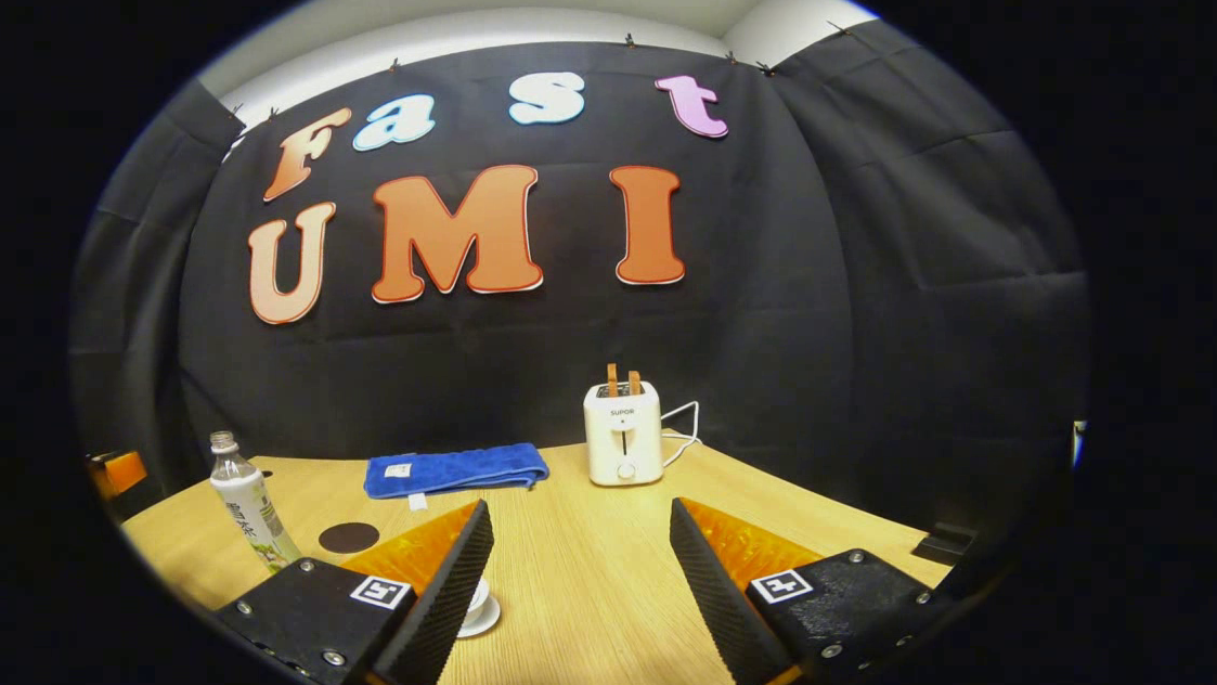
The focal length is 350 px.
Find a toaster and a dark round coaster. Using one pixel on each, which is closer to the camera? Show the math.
Toaster: pixel (622, 431), depth ≈ 54.2 cm
Dark round coaster: pixel (349, 535), depth ≈ 34.6 cm
Comparison: 34.6 < 54.2
Closer to the camera: dark round coaster
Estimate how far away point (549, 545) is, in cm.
36.7
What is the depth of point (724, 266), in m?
0.824
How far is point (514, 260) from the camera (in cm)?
73.5
